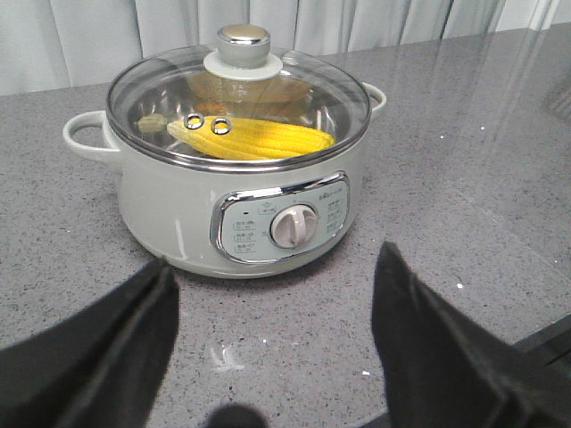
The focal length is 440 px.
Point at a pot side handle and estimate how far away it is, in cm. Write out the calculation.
Pixel: (108, 155)
Edges: (75, 152), (111, 138)
Size in pixels = √((111 - 75)² + (152 - 138)²) = 39 px
Actual size ≈ 3.0 cm
Distance from the camera = focal length × actual size / size in pixels = 440 × 3.0 / 39 = 33.8 cm
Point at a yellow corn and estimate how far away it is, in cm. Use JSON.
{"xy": [254, 138], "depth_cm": 43.2}
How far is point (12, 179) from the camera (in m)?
0.503
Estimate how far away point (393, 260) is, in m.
0.112
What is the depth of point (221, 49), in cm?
36.5
